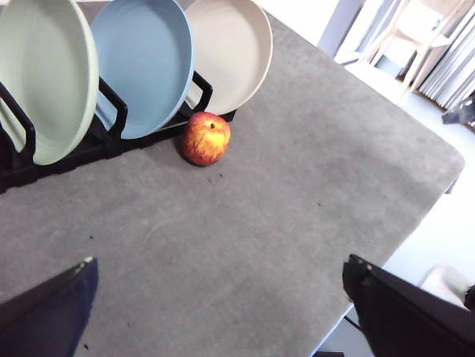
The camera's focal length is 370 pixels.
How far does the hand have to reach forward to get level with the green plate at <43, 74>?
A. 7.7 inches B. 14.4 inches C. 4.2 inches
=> B
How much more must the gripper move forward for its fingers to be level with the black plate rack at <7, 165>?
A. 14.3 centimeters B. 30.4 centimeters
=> B
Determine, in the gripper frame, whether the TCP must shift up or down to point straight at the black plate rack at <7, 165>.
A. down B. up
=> A
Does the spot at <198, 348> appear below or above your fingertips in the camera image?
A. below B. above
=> A
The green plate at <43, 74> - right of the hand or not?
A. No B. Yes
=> A
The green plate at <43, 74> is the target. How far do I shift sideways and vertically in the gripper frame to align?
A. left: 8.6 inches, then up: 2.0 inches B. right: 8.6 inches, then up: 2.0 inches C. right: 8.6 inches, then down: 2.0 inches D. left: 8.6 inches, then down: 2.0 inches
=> A
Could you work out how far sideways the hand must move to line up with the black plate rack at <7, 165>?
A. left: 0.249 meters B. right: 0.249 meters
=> A
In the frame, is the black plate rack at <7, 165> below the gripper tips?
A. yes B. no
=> B
